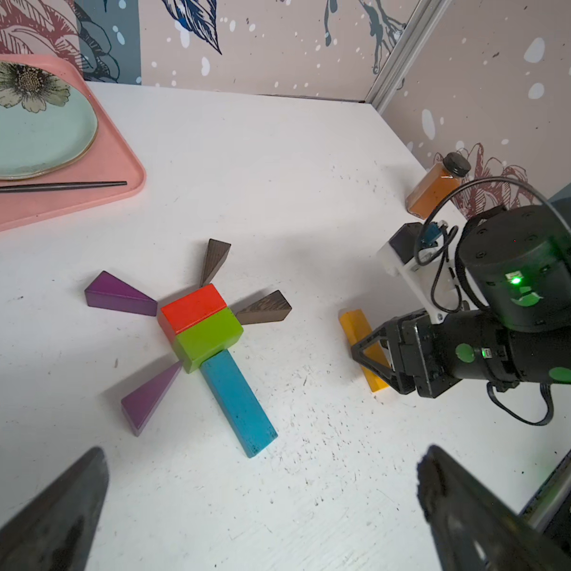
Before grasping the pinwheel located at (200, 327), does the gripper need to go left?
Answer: yes
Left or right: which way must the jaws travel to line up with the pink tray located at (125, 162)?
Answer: left
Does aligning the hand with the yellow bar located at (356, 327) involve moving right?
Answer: yes
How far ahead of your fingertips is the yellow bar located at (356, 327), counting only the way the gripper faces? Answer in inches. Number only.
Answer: 10
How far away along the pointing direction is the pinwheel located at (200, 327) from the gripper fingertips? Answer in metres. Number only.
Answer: 0.19
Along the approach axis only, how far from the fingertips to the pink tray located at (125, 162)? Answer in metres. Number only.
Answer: 0.37
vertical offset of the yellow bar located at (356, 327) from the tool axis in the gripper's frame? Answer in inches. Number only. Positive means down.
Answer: 5
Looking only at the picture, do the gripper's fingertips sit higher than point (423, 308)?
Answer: no
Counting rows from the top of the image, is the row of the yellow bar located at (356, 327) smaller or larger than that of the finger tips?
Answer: smaller
